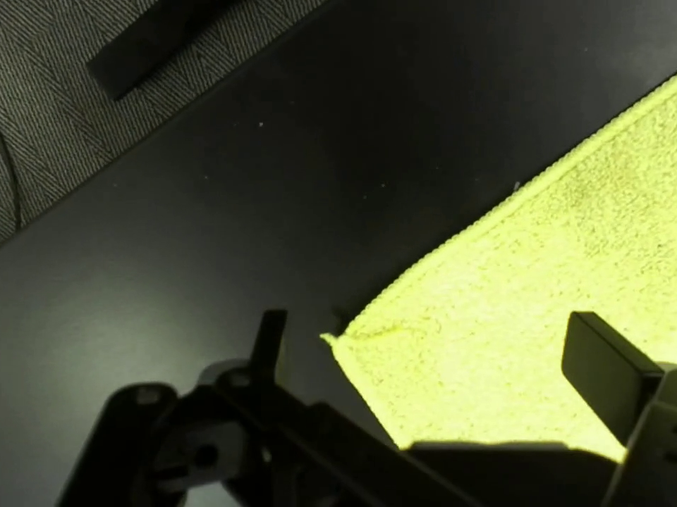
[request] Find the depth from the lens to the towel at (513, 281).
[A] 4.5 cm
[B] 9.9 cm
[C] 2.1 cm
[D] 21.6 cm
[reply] [D] 21.6 cm
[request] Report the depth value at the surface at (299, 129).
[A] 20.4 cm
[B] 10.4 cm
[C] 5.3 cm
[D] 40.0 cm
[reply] [A] 20.4 cm
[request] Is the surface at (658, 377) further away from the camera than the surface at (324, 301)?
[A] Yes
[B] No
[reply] [B] No
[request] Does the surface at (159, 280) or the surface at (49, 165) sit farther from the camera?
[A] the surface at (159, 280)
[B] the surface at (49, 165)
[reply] [B] the surface at (49, 165)
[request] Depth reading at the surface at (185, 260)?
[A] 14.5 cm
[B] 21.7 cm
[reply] [B] 21.7 cm
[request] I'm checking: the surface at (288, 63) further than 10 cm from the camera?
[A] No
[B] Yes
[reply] [B] Yes
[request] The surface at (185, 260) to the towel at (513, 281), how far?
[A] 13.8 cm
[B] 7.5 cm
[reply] [A] 13.8 cm
